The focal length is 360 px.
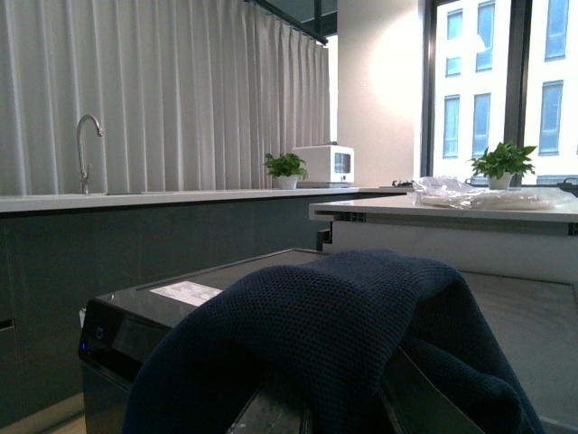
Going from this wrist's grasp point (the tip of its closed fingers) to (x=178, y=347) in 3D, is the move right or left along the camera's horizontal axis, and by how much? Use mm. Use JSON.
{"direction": "left", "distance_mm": 34}

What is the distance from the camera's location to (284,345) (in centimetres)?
6.4

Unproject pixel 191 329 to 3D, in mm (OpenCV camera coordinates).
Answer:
(-22, 25, 82)

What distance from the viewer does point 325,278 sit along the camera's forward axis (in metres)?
0.07

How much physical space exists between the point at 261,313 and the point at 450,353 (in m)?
0.06

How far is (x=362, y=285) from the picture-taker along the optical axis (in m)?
0.07

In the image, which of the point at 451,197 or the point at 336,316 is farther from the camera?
the point at 451,197

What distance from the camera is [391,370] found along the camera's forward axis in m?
0.07

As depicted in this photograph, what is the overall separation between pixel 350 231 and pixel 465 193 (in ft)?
0.95

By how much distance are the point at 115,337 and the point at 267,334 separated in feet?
1.76

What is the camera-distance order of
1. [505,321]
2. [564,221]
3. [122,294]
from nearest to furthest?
[505,321] → [122,294] → [564,221]

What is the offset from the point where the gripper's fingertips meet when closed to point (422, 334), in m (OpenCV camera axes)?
(0.029, 0.009, -0.002)

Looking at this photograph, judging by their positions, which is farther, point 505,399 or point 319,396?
point 505,399

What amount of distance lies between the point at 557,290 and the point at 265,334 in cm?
75.3

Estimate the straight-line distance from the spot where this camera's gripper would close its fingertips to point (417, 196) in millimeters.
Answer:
949

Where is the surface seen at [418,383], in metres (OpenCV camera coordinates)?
(0.024, 0.031, 0.068)

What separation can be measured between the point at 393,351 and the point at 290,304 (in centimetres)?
2.2

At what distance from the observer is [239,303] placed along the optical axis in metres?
0.07

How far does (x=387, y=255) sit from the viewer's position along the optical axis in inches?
3.62

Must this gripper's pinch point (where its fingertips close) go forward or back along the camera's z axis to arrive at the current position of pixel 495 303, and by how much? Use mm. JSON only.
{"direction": "forward", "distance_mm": 468}

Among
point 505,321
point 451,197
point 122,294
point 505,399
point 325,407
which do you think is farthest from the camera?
point 451,197

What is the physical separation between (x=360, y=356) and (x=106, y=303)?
0.57 m

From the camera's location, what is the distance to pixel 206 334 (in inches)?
3.09

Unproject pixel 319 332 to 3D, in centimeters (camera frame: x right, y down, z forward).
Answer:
(0.5, 2.0, 6.4)

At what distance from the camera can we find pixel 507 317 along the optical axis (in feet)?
1.65

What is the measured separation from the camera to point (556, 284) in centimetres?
67.6

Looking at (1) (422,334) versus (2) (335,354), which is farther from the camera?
(1) (422,334)
